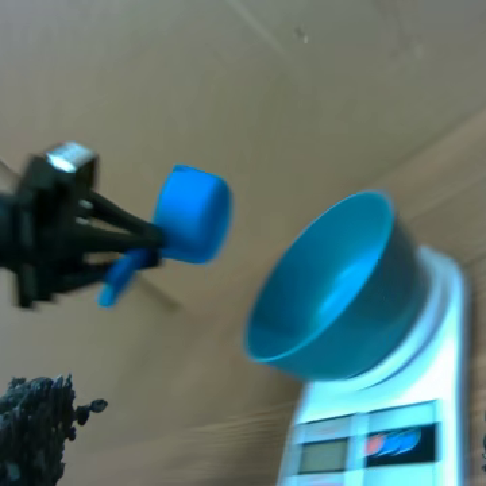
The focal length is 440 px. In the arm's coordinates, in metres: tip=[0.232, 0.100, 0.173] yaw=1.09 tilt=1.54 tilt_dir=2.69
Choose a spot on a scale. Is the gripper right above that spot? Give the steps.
Scale: at (377, 431)
Where the gripper would land: below the picture
Offset right in the picture ≈ -0.087 m
Offset up in the picture ≈ 0.142 m
Picture right, in the arm's axes = (cos(yaw), sin(yaw)) = (cos(1.09), sin(1.09)) = (0.462, 0.887)
Picture up, in the arm's axes = (-sin(yaw), cos(yaw)) = (-0.887, 0.462)
Move = offset right × picture right + offset up × picture up = -0.087 × (0.462, 0.887) + 0.142 × (-0.887, 0.462) = (-0.166, -0.012) m
Goal = tip + move = (0.232, 0.100) + (-0.166, -0.012) = (0.066, 0.088) m
Length of the move = √((-0.166)² + (-0.012)²) = 0.166 m
Lined up (within 0.02 m)? 0.166 ≥ 0.02, so no
